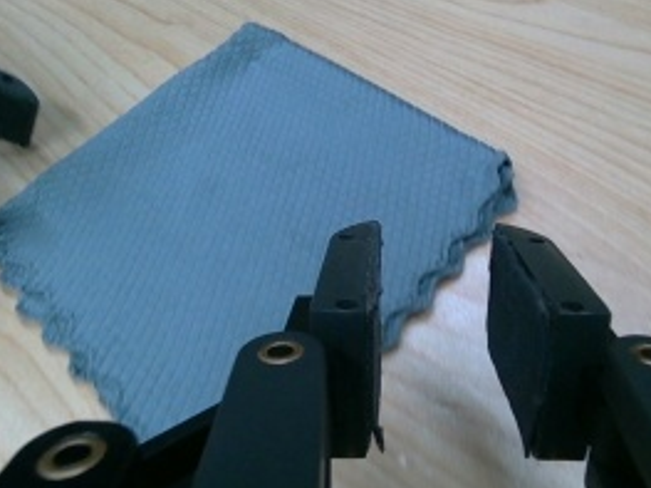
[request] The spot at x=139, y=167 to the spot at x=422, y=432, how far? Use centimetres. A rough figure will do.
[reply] 13 cm
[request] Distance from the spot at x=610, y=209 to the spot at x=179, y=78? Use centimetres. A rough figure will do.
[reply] 16 cm
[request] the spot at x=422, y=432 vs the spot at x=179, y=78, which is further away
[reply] The spot at x=179, y=78
